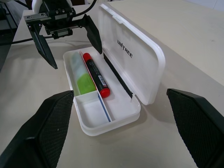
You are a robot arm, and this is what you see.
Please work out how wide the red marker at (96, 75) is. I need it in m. I'd put it at 0.016 metres.
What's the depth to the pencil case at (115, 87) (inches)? Estimated at 9.3 inches.
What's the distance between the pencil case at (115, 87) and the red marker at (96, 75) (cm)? That's roughly 3.9 centimetres.
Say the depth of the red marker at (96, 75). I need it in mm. Depth: 234 millimetres.
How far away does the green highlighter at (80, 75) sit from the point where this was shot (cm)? I'd say 23.4 centimetres.
